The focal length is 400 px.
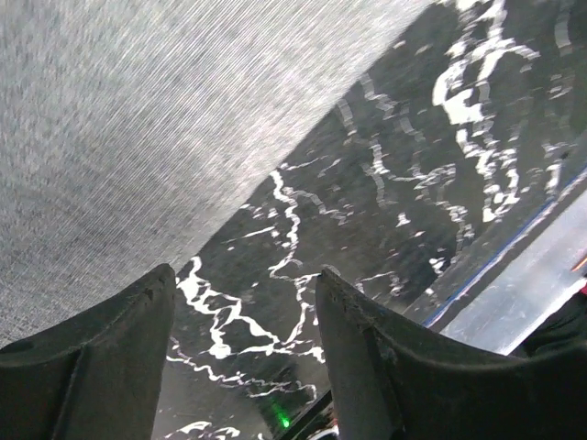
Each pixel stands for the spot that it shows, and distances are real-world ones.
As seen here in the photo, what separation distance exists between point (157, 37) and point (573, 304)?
1167mm

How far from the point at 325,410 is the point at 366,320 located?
1.282ft

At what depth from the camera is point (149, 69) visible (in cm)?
13.9

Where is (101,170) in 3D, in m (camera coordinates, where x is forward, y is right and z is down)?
(0.148, -0.075, -0.020)

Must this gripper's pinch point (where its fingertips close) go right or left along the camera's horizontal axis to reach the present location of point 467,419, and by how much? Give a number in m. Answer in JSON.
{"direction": "right", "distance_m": 0.042}

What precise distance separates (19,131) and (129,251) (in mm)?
71

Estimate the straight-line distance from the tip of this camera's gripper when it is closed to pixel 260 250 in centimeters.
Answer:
8.1

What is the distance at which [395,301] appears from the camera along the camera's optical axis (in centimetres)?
37.8

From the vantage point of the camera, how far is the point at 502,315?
63.3 cm

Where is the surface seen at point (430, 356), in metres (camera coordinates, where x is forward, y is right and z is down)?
(0.069, 0.023, 0.023)

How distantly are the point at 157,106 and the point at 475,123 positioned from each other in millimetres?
223

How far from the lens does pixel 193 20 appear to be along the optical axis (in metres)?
0.14

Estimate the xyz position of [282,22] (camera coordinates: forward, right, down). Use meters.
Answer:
(0.160, -0.005, -0.079)

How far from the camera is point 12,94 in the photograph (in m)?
0.12

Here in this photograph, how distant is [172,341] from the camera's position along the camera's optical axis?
230mm

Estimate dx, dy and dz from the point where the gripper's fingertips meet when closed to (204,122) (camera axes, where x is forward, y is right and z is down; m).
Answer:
(0.015, -0.018, -0.060)

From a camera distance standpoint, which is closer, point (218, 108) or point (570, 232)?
point (218, 108)

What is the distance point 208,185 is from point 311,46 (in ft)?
0.25

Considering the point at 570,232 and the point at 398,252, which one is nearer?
the point at 398,252

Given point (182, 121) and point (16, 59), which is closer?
point (16, 59)

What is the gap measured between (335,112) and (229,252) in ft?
0.30

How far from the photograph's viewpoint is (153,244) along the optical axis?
0.18 metres

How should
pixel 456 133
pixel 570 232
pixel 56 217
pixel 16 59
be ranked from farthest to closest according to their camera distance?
pixel 570 232 > pixel 456 133 > pixel 56 217 > pixel 16 59

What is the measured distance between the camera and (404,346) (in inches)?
2.98

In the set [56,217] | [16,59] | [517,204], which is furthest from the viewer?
[517,204]

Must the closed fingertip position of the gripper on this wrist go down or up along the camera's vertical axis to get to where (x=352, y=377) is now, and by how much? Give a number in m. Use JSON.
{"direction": "down", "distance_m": 0.018}

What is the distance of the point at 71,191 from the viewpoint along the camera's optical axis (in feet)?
0.48
